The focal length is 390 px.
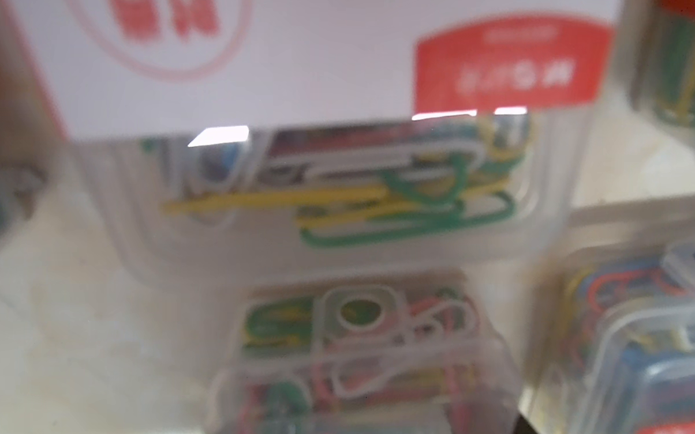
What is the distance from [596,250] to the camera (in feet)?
0.26

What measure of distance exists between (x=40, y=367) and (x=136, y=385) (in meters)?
0.02

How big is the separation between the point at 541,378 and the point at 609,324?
0.04 meters

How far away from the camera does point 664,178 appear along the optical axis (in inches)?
2.80

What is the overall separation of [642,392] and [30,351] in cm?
11.9

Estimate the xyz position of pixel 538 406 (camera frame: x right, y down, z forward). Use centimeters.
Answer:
(5.2, 4.7, 10.4)

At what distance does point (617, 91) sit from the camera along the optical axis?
0.199 feet

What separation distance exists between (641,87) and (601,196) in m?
0.02

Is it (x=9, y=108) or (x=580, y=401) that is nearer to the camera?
(x=9, y=108)

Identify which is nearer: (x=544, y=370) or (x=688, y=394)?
(x=688, y=394)

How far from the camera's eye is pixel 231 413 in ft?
0.22

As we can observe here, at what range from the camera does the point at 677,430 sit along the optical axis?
0.230ft

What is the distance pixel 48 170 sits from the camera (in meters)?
0.06

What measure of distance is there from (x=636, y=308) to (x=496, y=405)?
32 millimetres

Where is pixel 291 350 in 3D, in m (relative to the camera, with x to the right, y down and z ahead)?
(-0.010, 0.022, 0.071)

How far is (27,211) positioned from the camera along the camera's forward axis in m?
0.07

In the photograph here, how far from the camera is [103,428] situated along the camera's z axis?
9.9cm

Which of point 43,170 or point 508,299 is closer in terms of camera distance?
point 43,170

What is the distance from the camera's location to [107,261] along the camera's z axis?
0.07 meters

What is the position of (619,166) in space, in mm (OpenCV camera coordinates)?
(50, -9, 69)

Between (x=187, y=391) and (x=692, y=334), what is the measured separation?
10.5 centimetres
